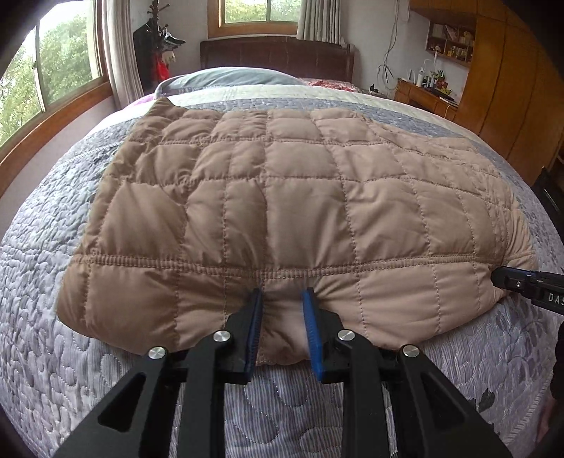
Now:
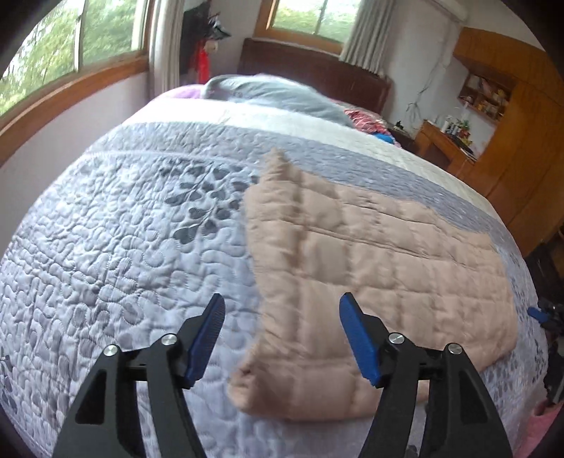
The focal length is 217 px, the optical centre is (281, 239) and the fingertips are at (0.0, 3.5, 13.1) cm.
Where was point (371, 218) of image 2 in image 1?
[251, 122]
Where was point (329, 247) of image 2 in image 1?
[169, 152]
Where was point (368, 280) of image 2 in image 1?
[208, 172]
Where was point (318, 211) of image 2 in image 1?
[177, 127]
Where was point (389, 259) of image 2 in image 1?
[257, 149]
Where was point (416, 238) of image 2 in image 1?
[322, 129]
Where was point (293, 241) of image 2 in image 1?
[128, 154]
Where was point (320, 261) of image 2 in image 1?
[152, 164]
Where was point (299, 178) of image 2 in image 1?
[178, 114]
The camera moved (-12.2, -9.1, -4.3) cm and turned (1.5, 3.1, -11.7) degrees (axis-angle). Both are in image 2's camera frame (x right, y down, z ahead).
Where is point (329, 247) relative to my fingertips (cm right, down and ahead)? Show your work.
Match in image 1: (169, 152)
Lens distortion: too large to triangulate
Depth ≈ 18.9 cm
Right of the camera = (x - centre x) * depth / focal length = (329 - 281) * 18.9 / 217 = 4.2 cm
Down from the camera = (y - centre y) * depth / focal length = (247 - 239) * 18.9 / 217 = 0.7 cm
From the fingertips = (right, down, depth) - fingertips = (4.2, 0.7, 18.9) - (0.0, 3.5, 13.1) = (4.2, -2.8, 5.8) cm
Is that point where the fingertips would close? no
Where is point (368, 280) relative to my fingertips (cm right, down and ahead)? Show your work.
Match in image 1: (208, 172)
Lens distortion: small
With the camera's turn undone = (208, 172) rotated by (-1.5, -3.1, 11.7) degrees = (210, 162)
Parallax in x = 210 - 368 = -158 px
Pixels from centre = 210 - 281 = -71 px
Depth = (focal length * move right - pixels from centre * move ahead) / parallax = (217 * (-12.2) - (-71) * (-4.3)) / (-158) = (-2647.4 - 305.3) / (-158) = -2952.7 / (-158) = 18.7 cm
Right of the camera ≈ 8.1 cm
Down from the camera ≈ 3.7 cm
From the fingertips = (right, down, depth) - fingertips = (8.1, 3.7, 18.7) - (0.0, 3.5, 13.1) = (8.1, 0.2, 5.6) cm
Is that point where the fingertips would close? no
